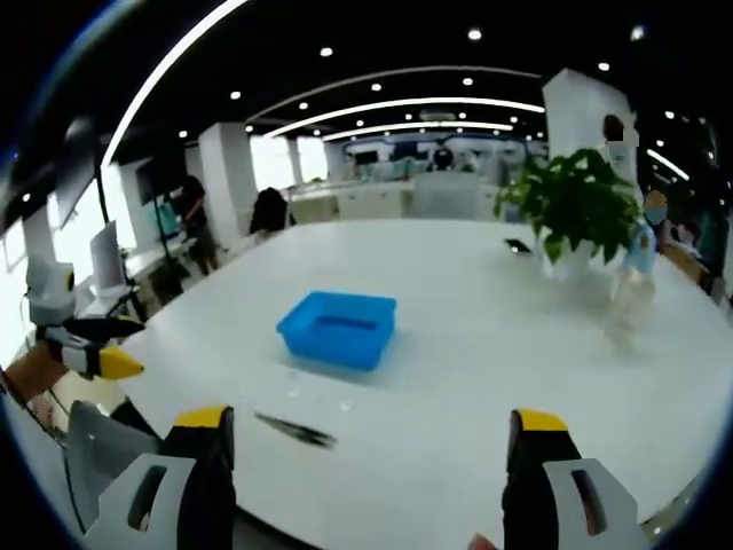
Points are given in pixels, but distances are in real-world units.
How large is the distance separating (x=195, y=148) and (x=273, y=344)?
183.90 inches

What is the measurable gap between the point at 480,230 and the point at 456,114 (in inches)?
184.46

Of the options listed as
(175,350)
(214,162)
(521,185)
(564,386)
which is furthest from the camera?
(214,162)

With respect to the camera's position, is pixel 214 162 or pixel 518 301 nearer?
pixel 518 301

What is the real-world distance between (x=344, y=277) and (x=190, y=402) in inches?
17.88

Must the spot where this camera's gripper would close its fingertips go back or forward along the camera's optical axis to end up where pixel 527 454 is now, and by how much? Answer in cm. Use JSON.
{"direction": "back", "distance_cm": 7.0}

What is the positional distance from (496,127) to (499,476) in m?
5.593

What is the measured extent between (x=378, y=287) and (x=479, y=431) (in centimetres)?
38.3

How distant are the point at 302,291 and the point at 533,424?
21.79 inches

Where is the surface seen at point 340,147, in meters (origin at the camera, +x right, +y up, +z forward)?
(-0.657, 3.233, 4.772)

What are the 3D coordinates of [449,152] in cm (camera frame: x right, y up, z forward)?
(162.9, 281.1, 420.1)

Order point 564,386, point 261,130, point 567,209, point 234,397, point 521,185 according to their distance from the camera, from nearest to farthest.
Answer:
point 564,386
point 234,397
point 567,209
point 521,185
point 261,130

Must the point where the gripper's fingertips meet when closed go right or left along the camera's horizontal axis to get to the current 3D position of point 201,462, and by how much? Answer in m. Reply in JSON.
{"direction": "left", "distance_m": 0.059}

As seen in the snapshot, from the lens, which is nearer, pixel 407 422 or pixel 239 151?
pixel 407 422

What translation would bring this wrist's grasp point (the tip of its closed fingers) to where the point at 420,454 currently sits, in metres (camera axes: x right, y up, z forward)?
(0.051, -0.116, 0.090)

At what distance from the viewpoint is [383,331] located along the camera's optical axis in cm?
33.5

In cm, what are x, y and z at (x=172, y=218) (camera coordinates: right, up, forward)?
(-150.6, 55.1, 133.5)

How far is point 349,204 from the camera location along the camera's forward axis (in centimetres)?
267.1

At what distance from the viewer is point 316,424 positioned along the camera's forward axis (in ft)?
0.862

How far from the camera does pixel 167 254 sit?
4.677 ft

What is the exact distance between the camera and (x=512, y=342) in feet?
1.118

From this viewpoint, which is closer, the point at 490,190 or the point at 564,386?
the point at 564,386

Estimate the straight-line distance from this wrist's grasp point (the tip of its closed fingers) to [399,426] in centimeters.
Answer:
16.3

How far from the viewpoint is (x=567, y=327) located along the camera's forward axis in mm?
339

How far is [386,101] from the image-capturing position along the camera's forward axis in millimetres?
3590

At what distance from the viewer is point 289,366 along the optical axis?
0.359m

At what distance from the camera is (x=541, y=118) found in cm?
297.9
